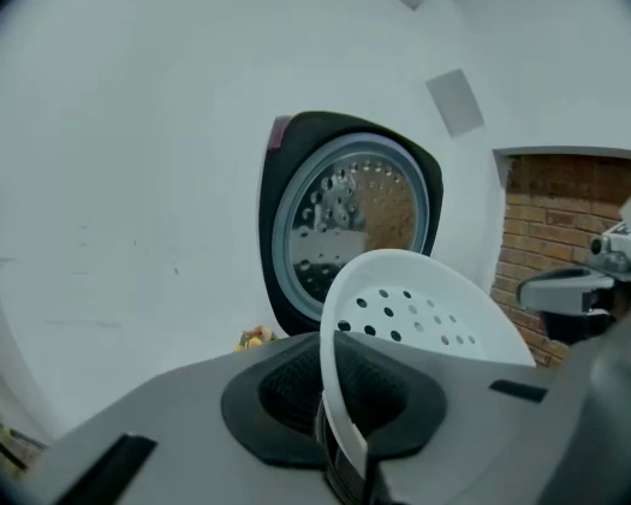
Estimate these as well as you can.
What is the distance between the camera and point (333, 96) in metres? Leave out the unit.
0.332
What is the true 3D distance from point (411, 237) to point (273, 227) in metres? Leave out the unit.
0.204
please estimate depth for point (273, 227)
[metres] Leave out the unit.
0.148
